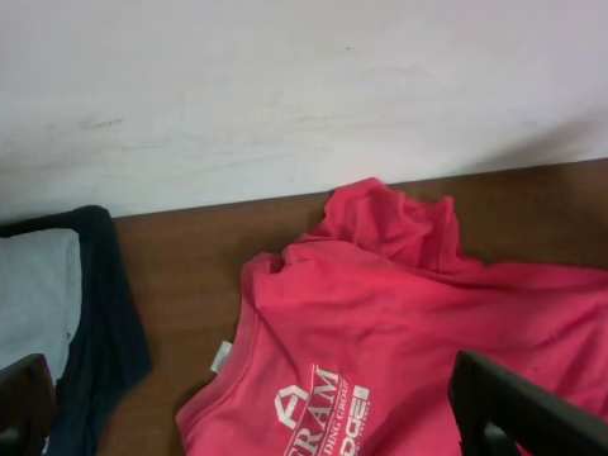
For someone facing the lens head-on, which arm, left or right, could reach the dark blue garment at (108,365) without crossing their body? right
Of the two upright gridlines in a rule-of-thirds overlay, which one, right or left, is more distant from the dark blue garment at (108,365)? right
